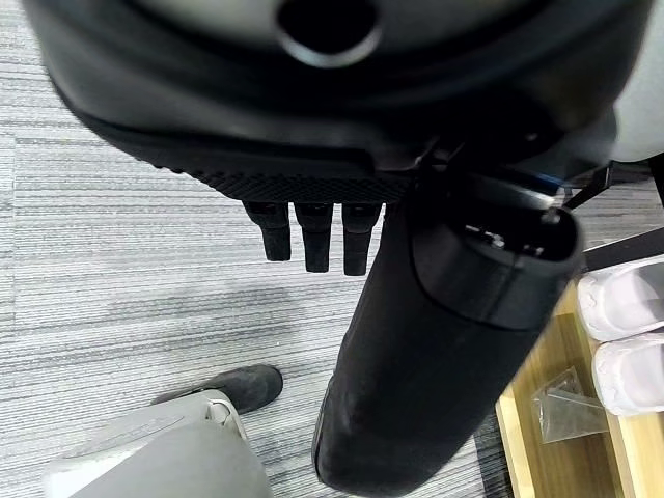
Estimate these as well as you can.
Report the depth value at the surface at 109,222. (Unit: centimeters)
47.4 centimeters.
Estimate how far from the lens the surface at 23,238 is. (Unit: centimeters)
43.8 centimeters.
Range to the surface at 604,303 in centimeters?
35.7 centimeters.
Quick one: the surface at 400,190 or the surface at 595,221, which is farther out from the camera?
The surface at 595,221.
